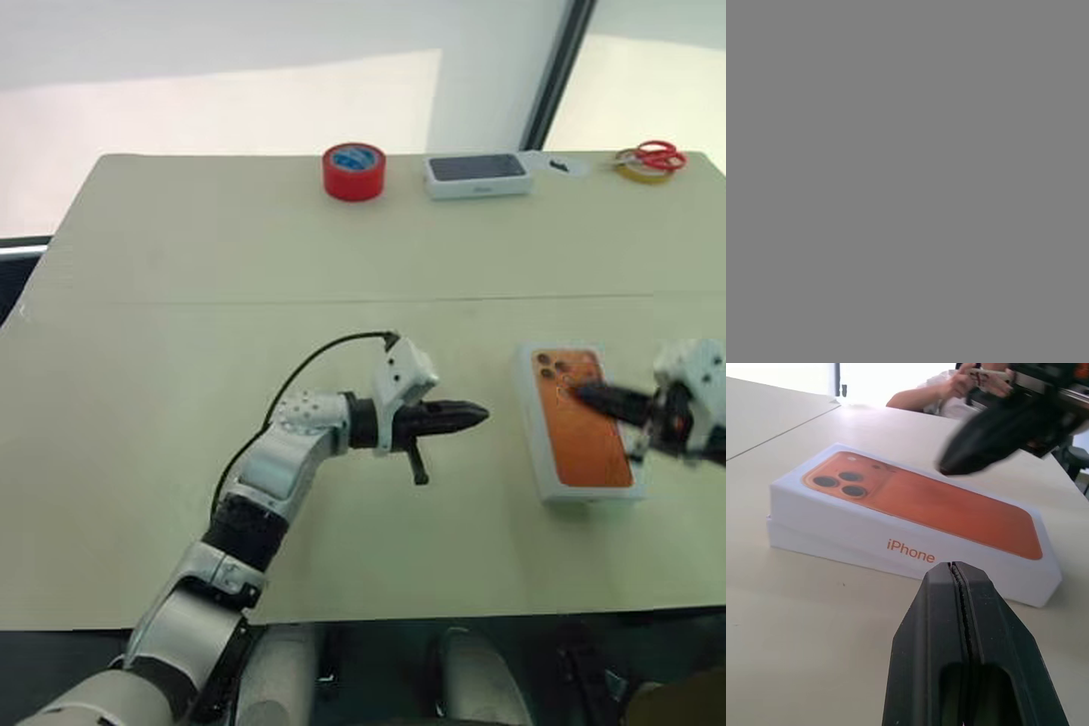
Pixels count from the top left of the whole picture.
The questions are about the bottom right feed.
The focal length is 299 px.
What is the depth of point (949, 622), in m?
0.064
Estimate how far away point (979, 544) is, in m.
0.179
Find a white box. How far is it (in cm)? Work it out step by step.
Location: (817, 537)
Edges: (771, 487), (1053, 552)
Size in pixels = sqrt((1053 - 771)^2 + (552 - 487)^2) = 289 px
Real size ≈ 18.1 cm
Depth = focal length * real size / size in pixels = 299 * 18.1 / 289 = 18.7 cm
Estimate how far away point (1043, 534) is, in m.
0.211
